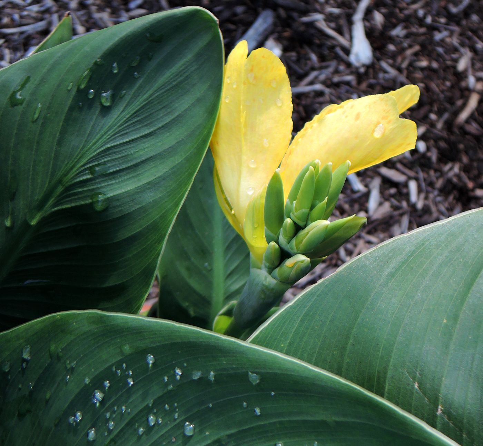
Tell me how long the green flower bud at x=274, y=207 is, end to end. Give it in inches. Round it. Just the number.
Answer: 1
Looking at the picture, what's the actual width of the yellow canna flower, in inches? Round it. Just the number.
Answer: 3
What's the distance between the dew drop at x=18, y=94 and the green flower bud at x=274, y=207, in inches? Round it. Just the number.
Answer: 4
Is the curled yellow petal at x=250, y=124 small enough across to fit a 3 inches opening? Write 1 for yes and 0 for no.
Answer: 1
